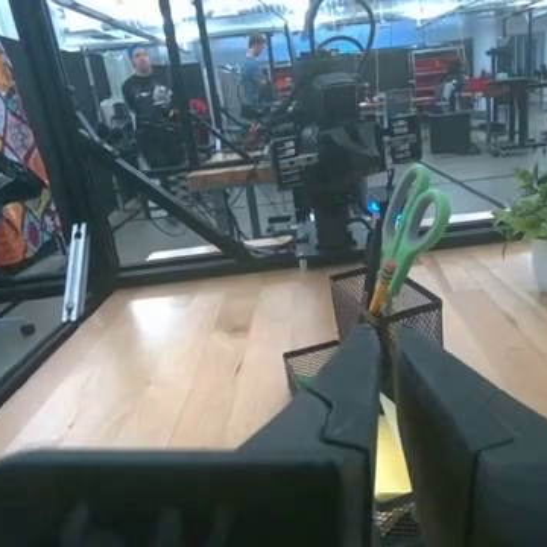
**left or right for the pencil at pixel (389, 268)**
Right.

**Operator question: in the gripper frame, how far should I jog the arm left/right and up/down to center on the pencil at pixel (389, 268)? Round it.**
0.03 m right / 0.08 m down.

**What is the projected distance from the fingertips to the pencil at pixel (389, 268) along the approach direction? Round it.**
0.28 m.

